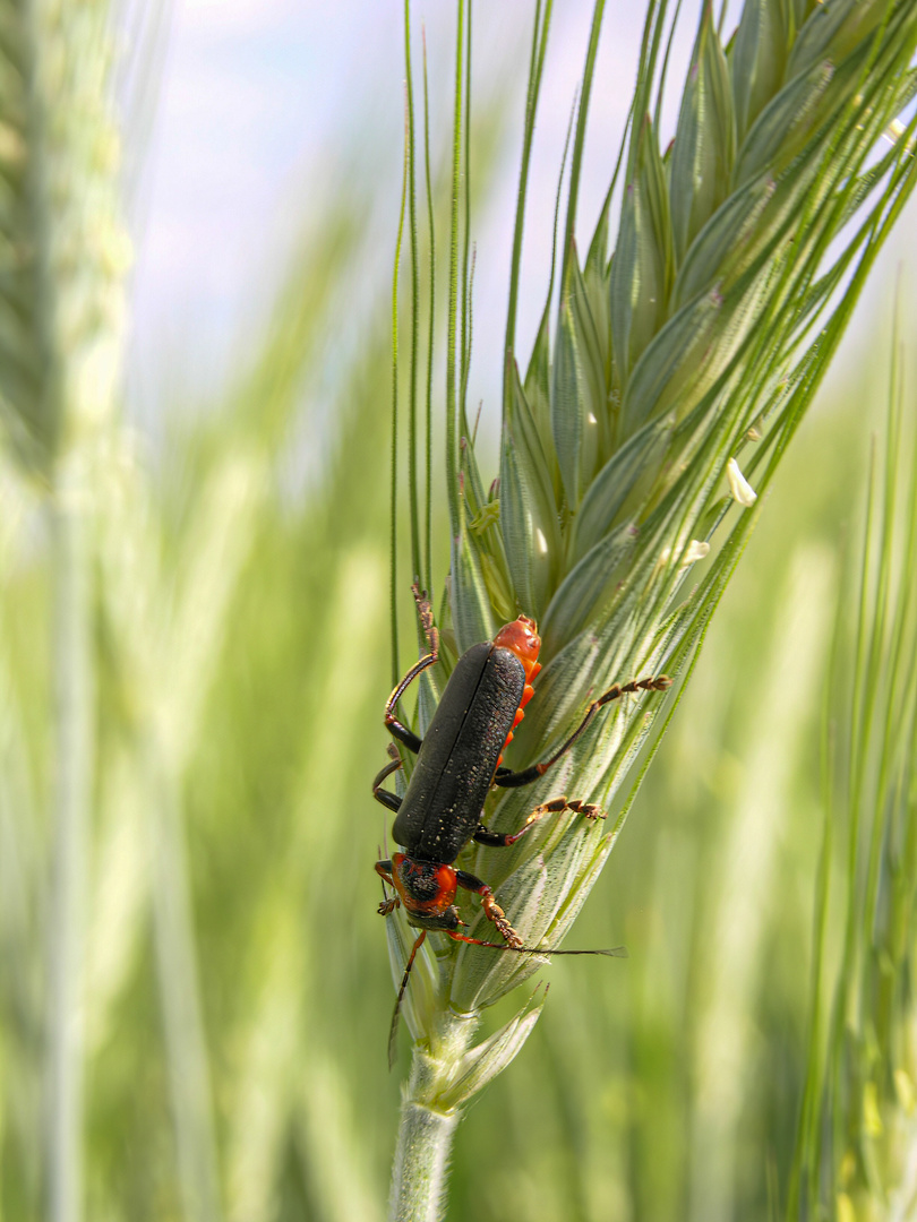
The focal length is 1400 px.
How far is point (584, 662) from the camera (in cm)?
5.3
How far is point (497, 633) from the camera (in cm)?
5.5
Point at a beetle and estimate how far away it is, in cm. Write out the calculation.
Location: (469, 779)
Endpoints: (395, 1027), (513, 621)
Apparent span = sqrt((513 - 395)^2 + (1027 - 621)^2) = 423 px
Real span ≈ 1.9 cm
Depth = focal length * real span / apparent span = 1400 * 1.9 / 423 = 6.3 cm
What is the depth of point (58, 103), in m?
0.081
